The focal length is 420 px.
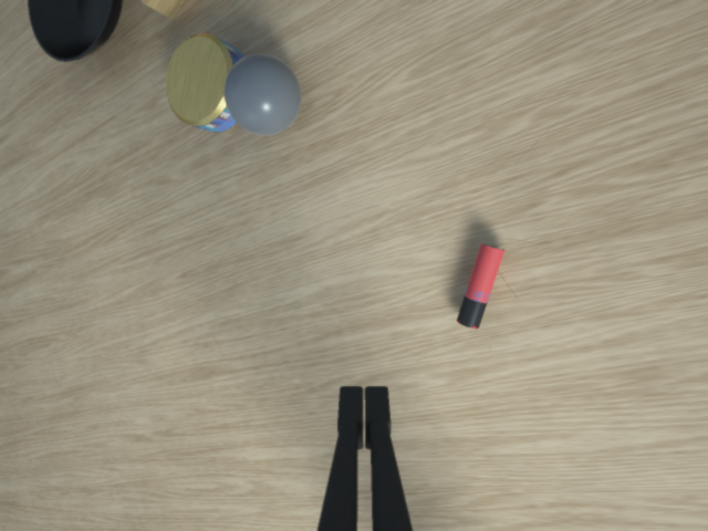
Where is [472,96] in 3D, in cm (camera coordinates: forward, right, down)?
(32.9, 9.3, -13.2)

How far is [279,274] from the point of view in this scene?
1.373 feet

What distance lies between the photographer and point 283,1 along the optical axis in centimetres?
39.2

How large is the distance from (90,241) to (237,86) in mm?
330

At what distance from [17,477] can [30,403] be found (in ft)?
0.448

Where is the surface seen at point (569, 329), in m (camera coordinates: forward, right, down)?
(0.314, 0.161, 0.047)

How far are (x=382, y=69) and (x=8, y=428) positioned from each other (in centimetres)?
75.7

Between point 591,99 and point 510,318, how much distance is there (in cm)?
16.8

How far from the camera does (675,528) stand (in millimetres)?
296

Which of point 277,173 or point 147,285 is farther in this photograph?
point 147,285

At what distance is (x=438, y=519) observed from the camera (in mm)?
369

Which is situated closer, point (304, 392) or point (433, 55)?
point (433, 55)

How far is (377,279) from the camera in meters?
0.375

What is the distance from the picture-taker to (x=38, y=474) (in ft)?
2.055

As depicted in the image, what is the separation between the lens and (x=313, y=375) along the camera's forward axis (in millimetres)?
411

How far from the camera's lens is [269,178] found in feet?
1.359

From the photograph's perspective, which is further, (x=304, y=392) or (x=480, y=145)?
(x=304, y=392)

